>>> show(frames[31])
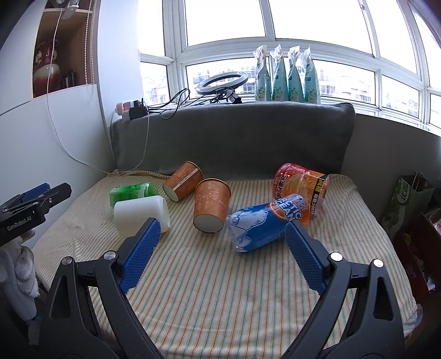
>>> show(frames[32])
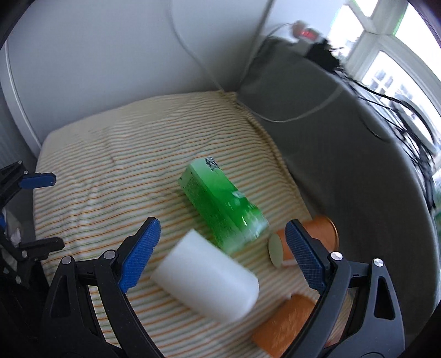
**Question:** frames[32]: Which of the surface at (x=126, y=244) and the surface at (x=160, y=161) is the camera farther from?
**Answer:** The surface at (x=160, y=161).

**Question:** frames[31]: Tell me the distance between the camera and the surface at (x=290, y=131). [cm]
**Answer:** 42.0 cm.

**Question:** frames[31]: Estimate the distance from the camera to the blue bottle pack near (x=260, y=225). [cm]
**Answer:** 22.2 cm.

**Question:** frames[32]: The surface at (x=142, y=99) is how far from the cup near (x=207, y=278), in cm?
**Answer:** 40.6 cm.

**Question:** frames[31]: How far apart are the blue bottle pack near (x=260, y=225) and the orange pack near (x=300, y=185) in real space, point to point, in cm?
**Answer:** 11.2 cm.

